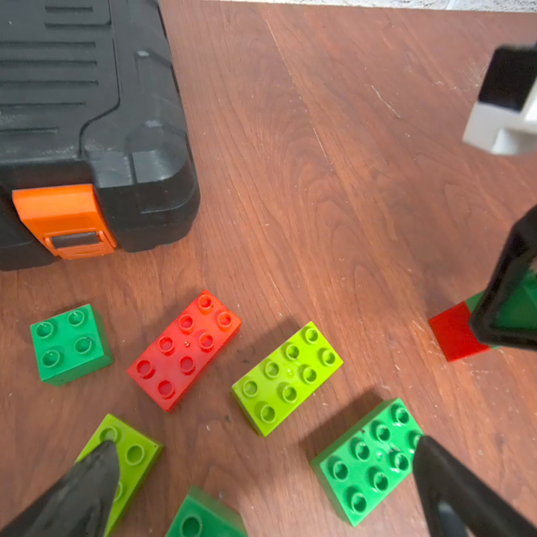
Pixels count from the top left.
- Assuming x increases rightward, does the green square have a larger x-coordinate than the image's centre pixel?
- No
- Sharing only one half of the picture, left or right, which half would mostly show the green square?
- Left
